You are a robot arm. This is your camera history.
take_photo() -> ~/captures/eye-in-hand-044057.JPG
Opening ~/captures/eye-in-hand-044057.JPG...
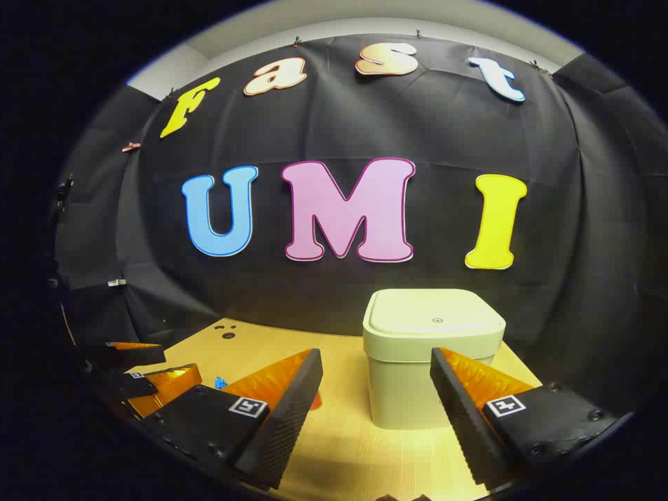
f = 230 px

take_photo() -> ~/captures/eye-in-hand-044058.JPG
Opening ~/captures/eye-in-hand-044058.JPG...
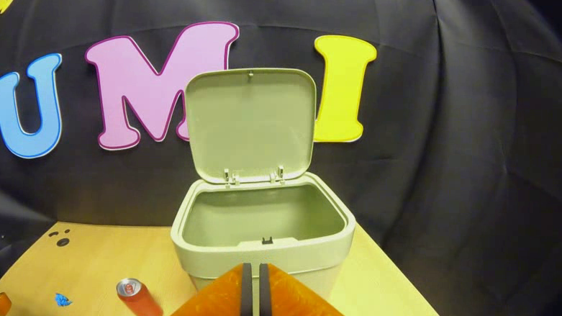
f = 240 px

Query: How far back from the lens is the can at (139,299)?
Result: ~0.27 metres
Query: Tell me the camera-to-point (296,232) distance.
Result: ~0.41 metres
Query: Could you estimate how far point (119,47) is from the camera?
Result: ~0.35 metres
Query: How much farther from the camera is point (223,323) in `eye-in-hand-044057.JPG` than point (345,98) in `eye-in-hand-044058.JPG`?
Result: 0.33 metres
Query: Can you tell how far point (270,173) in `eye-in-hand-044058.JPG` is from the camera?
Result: ~0.36 metres
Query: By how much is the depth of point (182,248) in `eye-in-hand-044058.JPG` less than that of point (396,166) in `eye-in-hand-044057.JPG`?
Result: 0.32 metres
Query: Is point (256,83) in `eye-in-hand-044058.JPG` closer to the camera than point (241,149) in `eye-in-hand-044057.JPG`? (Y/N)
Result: Y
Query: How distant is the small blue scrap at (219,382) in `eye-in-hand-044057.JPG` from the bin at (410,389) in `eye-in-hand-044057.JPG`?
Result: ~0.48 metres
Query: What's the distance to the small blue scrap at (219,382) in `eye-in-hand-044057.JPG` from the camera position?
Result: ~0.42 metres
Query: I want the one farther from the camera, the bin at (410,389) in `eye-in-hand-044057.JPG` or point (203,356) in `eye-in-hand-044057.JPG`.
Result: point (203,356) in `eye-in-hand-044057.JPG`
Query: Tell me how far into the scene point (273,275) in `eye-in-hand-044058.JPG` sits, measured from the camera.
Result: ~0.13 metres
